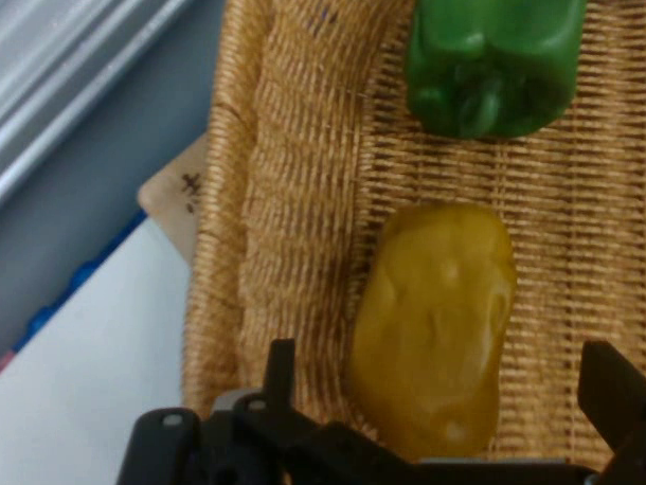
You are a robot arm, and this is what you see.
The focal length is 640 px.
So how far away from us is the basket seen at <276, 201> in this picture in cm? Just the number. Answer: 25.4
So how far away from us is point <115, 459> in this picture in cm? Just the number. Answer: 28.7
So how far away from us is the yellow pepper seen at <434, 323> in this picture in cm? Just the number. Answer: 21.1
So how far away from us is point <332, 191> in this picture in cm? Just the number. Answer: 26.1
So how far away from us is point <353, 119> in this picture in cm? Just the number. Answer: 26.9
